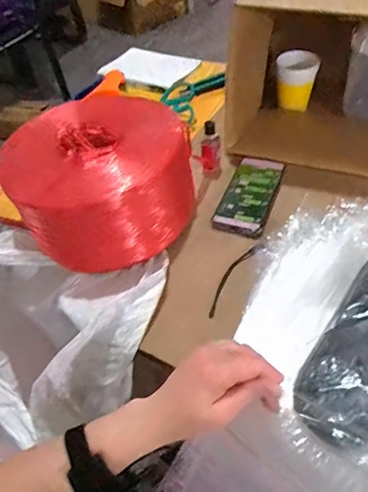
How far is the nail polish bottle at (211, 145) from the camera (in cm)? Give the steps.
Endpoints: (210, 120), (210, 176)
Real span ~ 9.2 cm
Span in the image = 176 - 120 = 56 px
Focal length ~ 430 px
Distance = focal length * real span / span in the image = 430 * 9.2 / 56 = 70.6 cm
